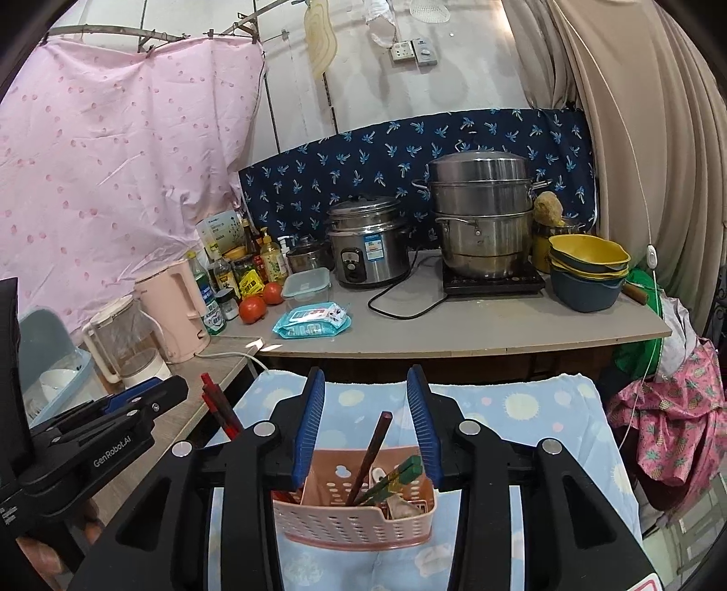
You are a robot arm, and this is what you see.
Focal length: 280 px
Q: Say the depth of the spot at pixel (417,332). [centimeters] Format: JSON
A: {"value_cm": 62.3}
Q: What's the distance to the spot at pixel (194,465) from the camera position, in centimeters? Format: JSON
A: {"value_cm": 6.0}
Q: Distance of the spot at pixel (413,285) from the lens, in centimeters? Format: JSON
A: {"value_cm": 85.4}
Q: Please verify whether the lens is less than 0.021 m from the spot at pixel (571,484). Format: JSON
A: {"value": false}
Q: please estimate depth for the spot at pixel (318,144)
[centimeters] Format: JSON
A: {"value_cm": 95.0}
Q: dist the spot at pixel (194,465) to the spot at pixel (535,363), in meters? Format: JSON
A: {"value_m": 0.781}
